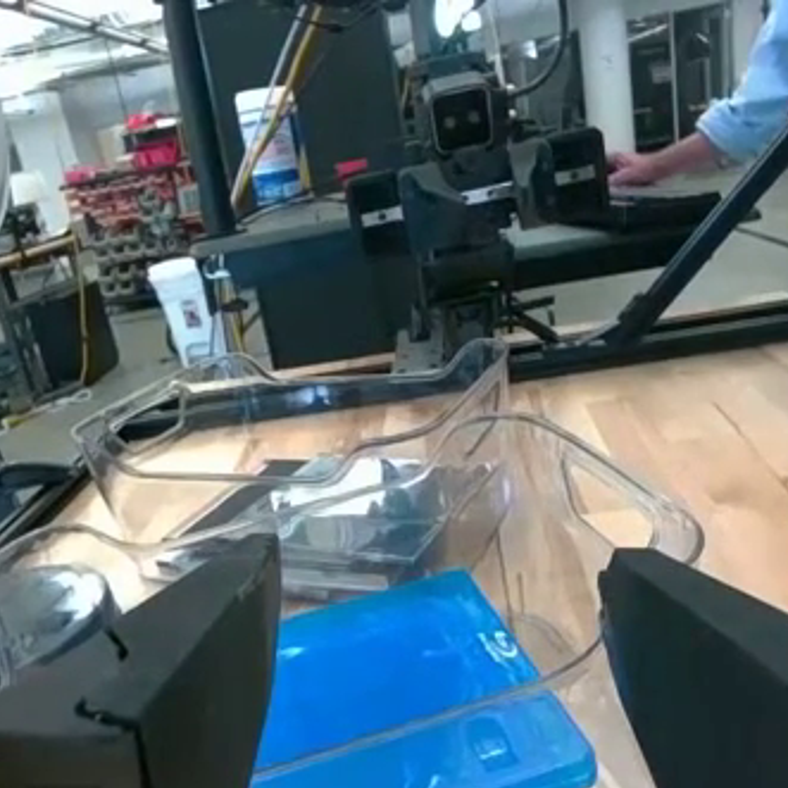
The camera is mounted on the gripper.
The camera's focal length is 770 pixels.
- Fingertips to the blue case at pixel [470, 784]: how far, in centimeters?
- 17.3 centimetres
